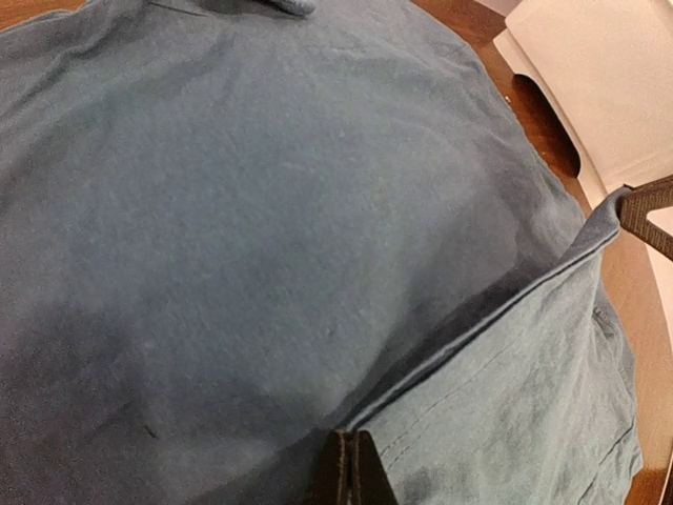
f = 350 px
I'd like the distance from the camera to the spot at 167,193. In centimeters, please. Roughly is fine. Roughly 10 cm
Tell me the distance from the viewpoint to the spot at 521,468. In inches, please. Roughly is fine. Roughly 5 in
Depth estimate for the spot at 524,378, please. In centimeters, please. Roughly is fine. Roughly 14 cm
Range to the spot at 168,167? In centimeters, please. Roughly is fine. Roughly 10 cm
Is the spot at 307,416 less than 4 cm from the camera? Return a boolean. False
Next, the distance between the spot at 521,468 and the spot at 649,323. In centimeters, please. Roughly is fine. Roughly 36 cm
